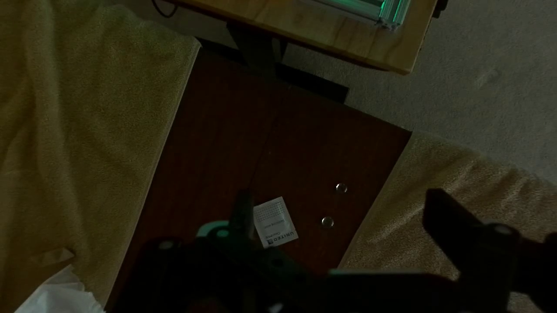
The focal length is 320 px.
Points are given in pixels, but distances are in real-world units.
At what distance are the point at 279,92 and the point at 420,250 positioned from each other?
0.37 m

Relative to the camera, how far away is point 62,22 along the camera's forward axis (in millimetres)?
526

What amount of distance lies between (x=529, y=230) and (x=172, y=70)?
662mm

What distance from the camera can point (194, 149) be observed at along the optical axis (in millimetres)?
553

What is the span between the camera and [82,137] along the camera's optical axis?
545 mm

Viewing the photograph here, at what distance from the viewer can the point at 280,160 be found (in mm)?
551

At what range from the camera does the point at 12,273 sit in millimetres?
566

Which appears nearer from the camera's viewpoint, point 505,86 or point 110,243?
point 110,243

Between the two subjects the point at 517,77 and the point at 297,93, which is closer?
the point at 297,93

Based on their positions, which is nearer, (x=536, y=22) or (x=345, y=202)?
(x=345, y=202)

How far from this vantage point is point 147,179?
557 mm

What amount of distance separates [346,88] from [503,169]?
0.74 metres

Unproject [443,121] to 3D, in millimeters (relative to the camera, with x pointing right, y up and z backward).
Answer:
(648, 147, -1275)

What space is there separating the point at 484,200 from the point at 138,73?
62.1 cm

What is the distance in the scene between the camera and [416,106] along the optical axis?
50.00 inches

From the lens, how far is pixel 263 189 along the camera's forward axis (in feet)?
1.83

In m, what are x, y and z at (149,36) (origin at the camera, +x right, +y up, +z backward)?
(-0.217, 0.202, -0.526)

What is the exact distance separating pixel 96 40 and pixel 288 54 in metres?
0.82

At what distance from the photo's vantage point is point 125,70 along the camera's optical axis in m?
0.53

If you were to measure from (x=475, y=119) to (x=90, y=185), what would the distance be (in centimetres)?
133.3

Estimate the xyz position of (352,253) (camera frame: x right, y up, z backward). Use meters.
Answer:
(0.125, -0.167, -0.561)
